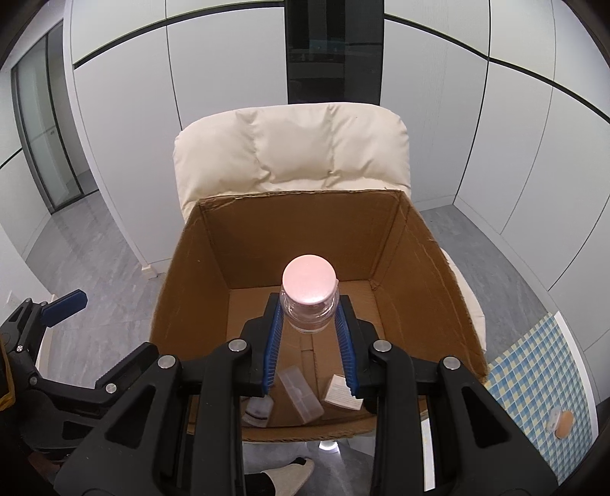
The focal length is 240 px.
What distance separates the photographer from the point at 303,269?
0.095m

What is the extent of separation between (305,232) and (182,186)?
0.270 m

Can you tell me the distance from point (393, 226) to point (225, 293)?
31.9 centimetres

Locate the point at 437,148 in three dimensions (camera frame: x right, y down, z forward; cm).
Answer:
(70.3, -49.0, 105.0)

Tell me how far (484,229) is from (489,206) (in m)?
0.155

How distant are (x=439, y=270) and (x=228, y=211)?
0.284 metres

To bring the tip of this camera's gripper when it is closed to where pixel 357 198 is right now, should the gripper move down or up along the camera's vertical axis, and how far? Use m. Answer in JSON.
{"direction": "up", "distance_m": 0.096}

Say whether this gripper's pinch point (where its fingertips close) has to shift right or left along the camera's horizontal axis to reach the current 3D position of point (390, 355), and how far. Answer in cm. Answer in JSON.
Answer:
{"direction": "right", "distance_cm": 2.9}

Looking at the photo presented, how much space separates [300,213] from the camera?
1.085 feet

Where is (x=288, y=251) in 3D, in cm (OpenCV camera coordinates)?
(-2.9, 1.8, 38.1)

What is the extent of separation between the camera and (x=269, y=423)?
0.267 metres

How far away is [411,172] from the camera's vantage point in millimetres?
1111

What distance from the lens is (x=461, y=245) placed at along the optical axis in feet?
3.665

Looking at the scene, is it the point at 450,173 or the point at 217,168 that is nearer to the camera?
the point at 217,168

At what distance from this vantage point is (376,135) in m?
0.448

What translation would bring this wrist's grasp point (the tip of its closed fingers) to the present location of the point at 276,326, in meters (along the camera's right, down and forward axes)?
(-0.014, 0.002, -0.030)

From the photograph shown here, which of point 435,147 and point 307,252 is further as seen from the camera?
point 435,147

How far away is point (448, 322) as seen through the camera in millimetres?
217

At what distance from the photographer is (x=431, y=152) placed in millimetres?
1053

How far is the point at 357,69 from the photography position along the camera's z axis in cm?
68.2

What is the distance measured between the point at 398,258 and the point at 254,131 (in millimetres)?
371

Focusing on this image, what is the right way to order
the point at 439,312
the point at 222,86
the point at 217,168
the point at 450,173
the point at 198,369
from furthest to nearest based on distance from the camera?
the point at 450,173, the point at 222,86, the point at 217,168, the point at 439,312, the point at 198,369

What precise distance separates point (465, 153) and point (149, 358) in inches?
62.74

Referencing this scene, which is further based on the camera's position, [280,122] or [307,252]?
[280,122]

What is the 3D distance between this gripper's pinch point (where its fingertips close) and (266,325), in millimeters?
39

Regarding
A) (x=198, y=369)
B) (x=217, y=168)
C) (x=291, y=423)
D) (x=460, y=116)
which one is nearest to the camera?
(x=198, y=369)

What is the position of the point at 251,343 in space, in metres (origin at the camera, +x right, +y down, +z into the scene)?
(-0.022, 0.040, 0.084)
